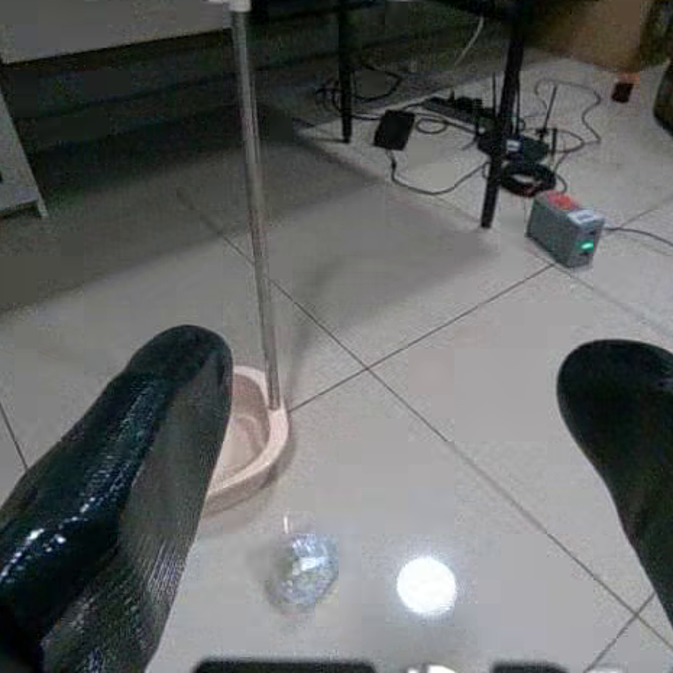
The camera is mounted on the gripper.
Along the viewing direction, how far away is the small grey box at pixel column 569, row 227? 47.2 in
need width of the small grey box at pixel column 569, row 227 6.5 in
